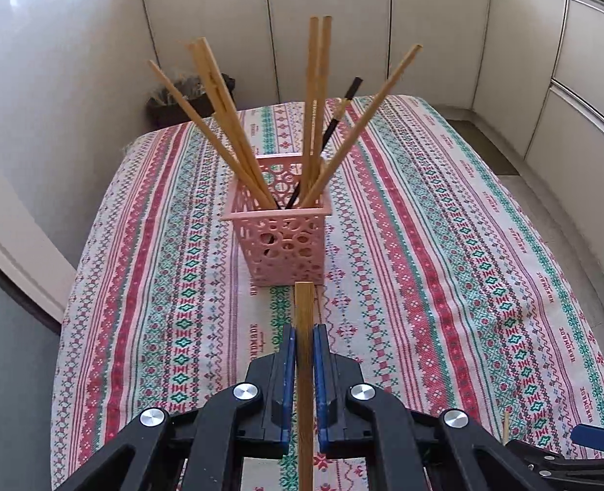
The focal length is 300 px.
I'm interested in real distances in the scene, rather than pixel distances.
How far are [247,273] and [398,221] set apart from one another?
0.576 feet

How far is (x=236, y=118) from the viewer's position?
22.6cm

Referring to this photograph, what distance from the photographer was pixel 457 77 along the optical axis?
36.69 inches

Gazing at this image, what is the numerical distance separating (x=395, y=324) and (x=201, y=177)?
315 millimetres

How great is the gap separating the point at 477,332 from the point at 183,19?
108.4cm

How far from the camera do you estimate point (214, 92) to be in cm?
21.5

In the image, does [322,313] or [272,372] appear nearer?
[272,372]

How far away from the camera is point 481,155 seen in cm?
94.8

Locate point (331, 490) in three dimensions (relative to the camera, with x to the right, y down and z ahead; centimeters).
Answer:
(2.1, 17.6, 16.2)

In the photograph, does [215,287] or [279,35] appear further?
[279,35]

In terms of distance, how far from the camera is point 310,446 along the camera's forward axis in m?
0.12

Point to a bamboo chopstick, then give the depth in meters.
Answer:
(305, 313), 0.127 meters

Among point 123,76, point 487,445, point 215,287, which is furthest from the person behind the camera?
point 123,76

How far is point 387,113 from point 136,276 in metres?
0.48

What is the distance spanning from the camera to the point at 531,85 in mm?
643

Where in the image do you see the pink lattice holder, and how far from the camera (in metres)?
(280,240), 0.232 metres

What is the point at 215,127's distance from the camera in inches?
18.98

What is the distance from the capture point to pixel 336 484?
6.49 inches

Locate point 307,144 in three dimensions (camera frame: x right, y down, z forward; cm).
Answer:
(0.4, -8.1, 23.3)
